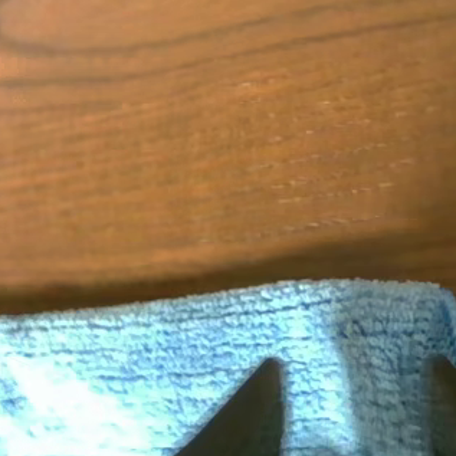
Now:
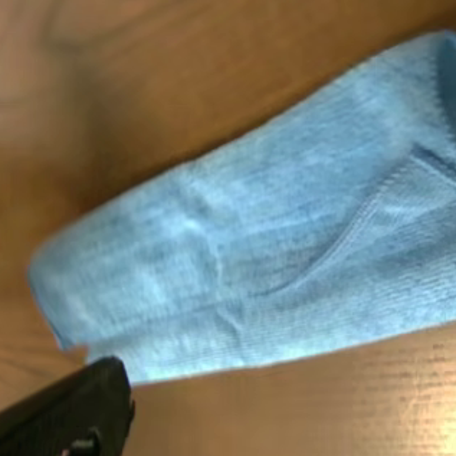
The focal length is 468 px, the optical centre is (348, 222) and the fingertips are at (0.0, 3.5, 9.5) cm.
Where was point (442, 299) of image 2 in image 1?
out of view
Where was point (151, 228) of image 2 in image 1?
out of view
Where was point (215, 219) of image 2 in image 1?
[28, 421]
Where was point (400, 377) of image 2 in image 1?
out of view
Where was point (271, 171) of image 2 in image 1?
[134, 386]
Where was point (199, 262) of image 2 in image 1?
out of view
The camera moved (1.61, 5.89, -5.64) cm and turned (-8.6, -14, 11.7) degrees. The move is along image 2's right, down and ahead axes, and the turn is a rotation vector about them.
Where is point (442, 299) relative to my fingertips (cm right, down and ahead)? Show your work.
Same point in image 1: out of view, so can't triangulate
Depth by eye ≈ 17.3 cm
Right of the camera = (x - centre x) · depth / focal length = (442 - 348) · 17.3 / 468 = 3.5 cm
Down from the camera = (y - centre y) · depth / focal length = (299 - 222) · 17.3 / 468 = 2.8 cm
From the fingertips = (right, down, depth) - fingertips = (3.5, 2.8, 17.3) - (0.0, 3.5, 9.5) = (3.5, -0.7, 7.8) cm
If I closed now, would that point be between the fingertips? no
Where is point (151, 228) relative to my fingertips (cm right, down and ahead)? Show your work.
Same point in image 1: out of view, so can't triangulate
Depth by eye ≈ 26.5 cm
Right of the camera = (x - centre x) · depth / focal length = (151 - 348) · 26.5 / 468 = -11.2 cm
Down from the camera = (y - centre y) · depth / focal length = (228 - 222) · 26.5 / 468 = 0.3 cm
From the fingertips = (right, down, depth) - fingertips = (-11.2, 0.3, 26.5) - (0.0, 3.5, 9.5) = (-11.2, -3.2, 17.0) cm
If I closed now, would that point be between the fingertips? no
